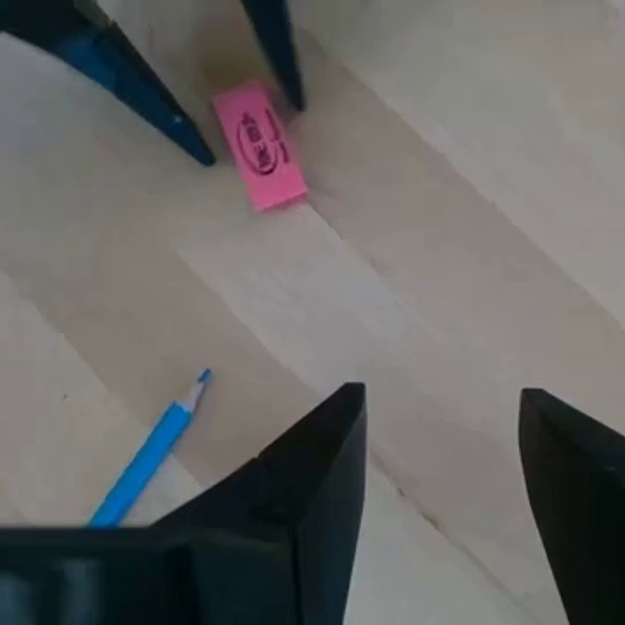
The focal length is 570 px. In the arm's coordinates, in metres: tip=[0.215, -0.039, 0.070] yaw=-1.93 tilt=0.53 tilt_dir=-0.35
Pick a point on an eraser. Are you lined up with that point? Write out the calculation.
Eraser: at (259, 148)
Going straight down, the gripper lands at: (426, 404)
Gap right in the picture ≈ -0.058 m
Gap up in the picture ≈ 0.089 m
Picture right, in the arm's axes = (cos(yaw), sin(yaw)) = (cos(-1.93), sin(-1.93)) = (-0.352, -0.936)
Picture up, in the arm's axes = (-sin(yaw), cos(yaw)) = (0.936, -0.352)
Move = gap right · picture right + gap up · picture up = -0.058 · (-0.352, -0.936) + 0.089 · (0.936, -0.352) = (0.104, 0.023) m
New position = tip + move = (0.215, -0.039) + (0.104, 0.023) = (0.319, -0.016) m
Length of the move = √(0.104² + 0.023²) = 0.107 m
Lined up (within 0.02 m)? 0.107 ≥ 0.02, so no
